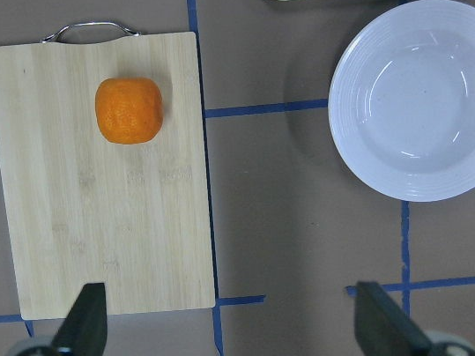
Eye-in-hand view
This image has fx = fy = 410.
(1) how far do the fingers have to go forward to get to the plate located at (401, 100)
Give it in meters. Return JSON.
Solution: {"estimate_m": 0.327}
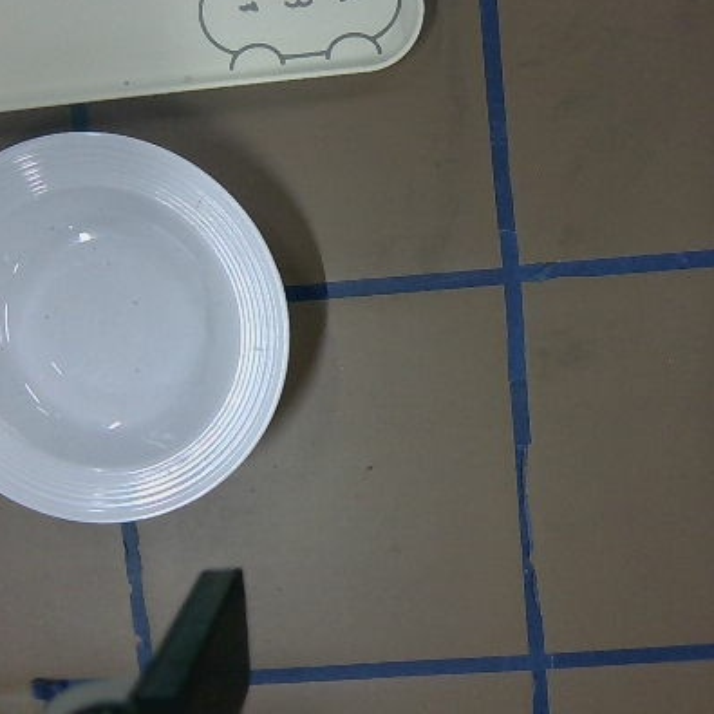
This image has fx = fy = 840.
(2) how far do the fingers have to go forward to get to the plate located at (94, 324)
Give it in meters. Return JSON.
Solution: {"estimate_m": 0.341}
